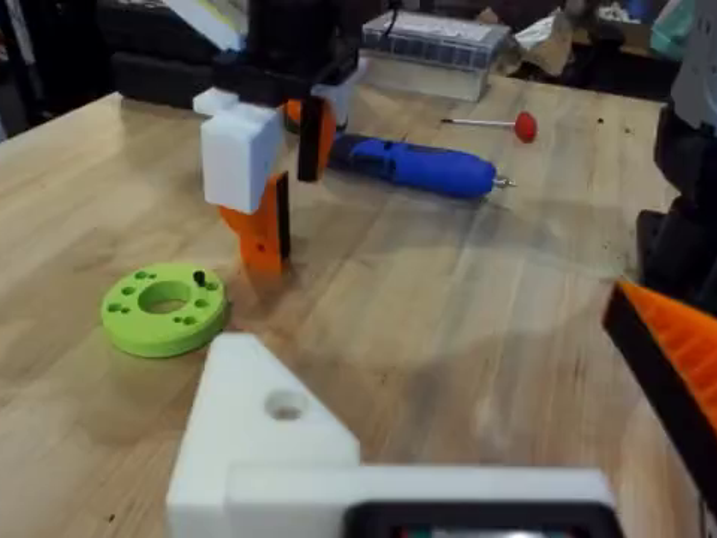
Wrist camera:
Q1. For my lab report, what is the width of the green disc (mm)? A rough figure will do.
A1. Approximately 85 mm.

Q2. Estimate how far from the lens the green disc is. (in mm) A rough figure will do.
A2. Around 421 mm.

